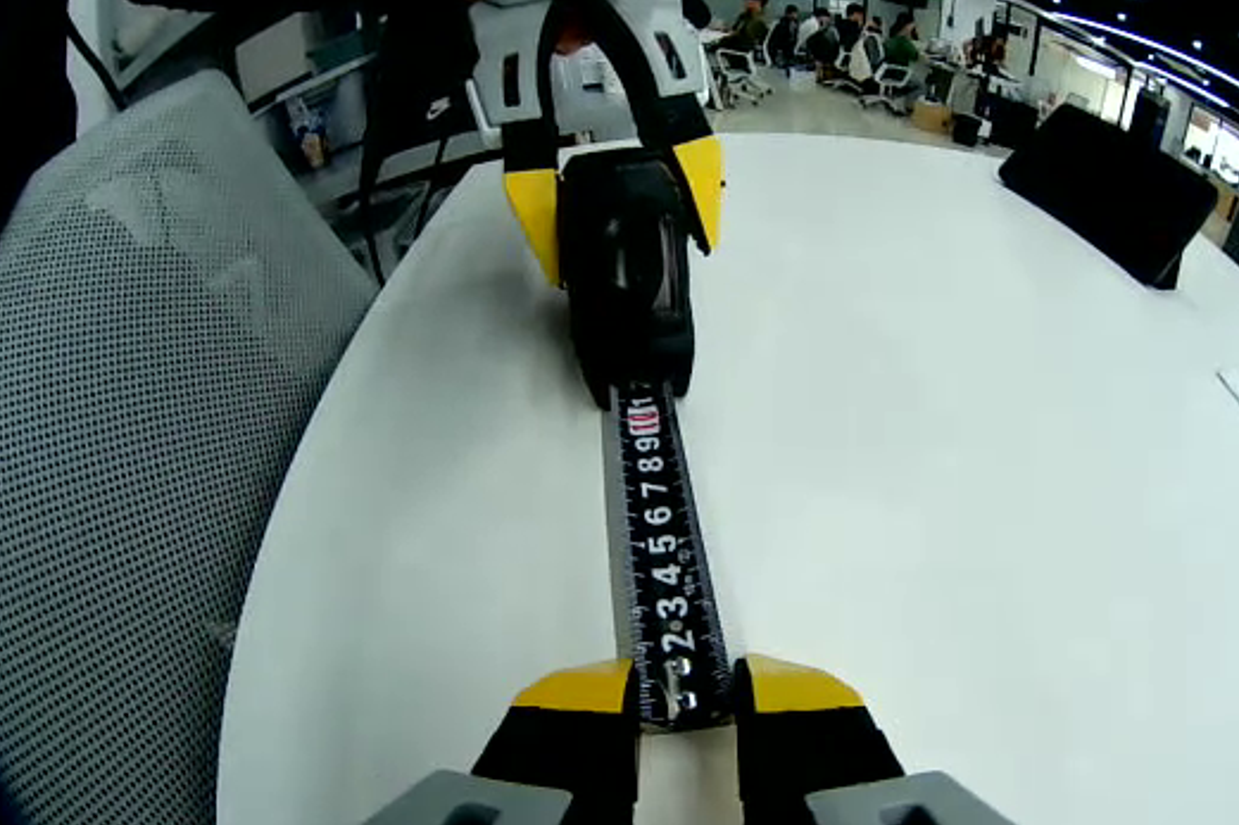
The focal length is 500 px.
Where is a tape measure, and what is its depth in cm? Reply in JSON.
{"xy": [683, 666], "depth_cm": 11.1}
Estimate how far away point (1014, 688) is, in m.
0.109
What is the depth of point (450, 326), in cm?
24.1
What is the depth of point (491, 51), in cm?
15.1
